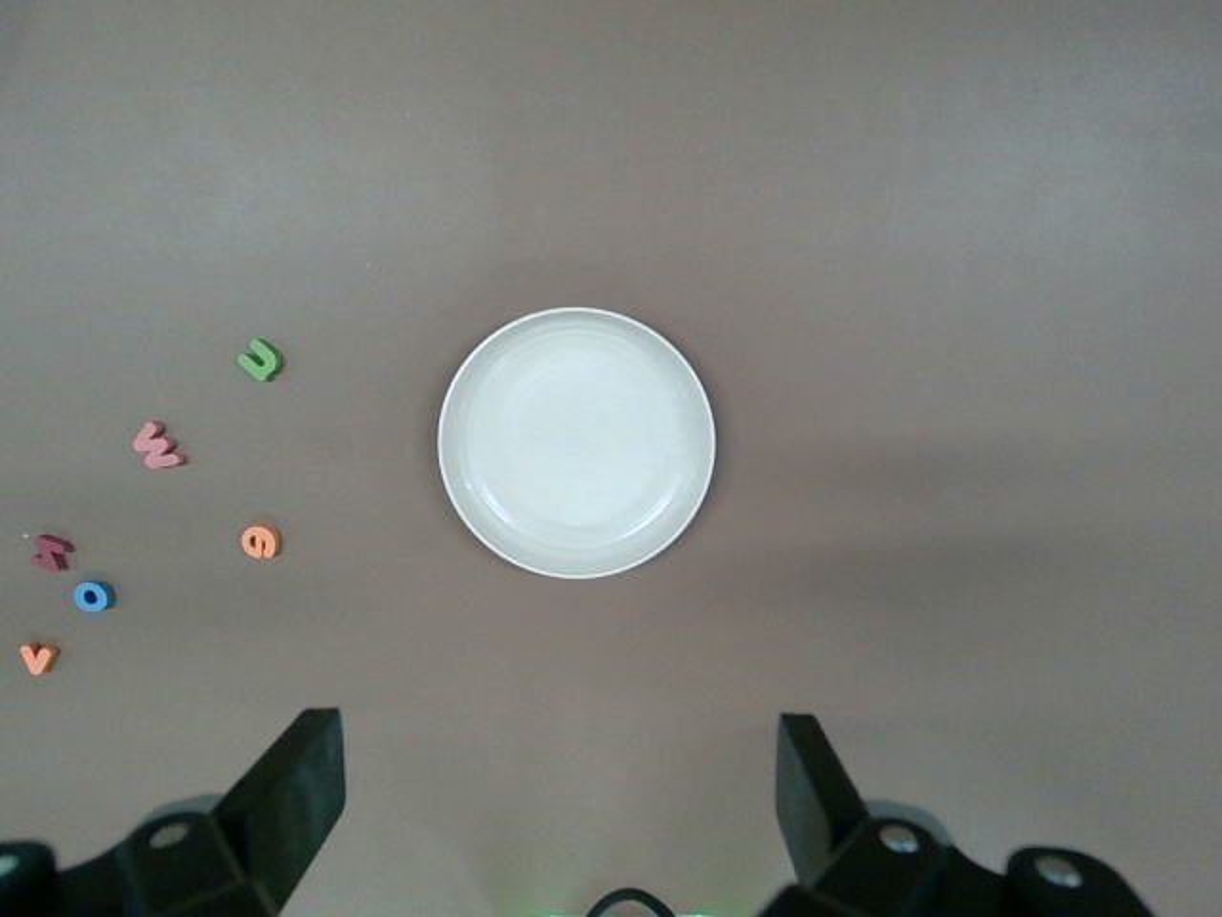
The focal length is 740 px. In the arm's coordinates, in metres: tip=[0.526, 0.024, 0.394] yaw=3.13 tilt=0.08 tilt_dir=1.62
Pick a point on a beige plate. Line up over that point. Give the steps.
Beige plate: pixel (577, 442)
Going straight down, the gripper lands at: (593, 438)
Gap right in the image ≈ -0.012 m
Gap up in the image ≈ -0.003 m
Image right, in the arm's axes = (cos(yaw), sin(yaw)) = (cos(3.13), sin(3.13)) = (-1.000, 0.012)
Image up, in the arm's axes = (-sin(yaw), cos(yaw)) = (-0.012, -1.000)
Move = gap right × image right + gap up × image up = -0.012 × (-1.000, 0.012) + (-0.003) × (-0.012, -1.000) = (0.012, 0.003) m
Target = tip + move = (0.526, 0.024) + (0.012, 0.003) = (0.538, 0.027) m
Distance to move = √(0.012² + 0.003²) = 0.012 m
Lined up to begin with (within 0.02 m)? 0.012 < 0.02, so yes
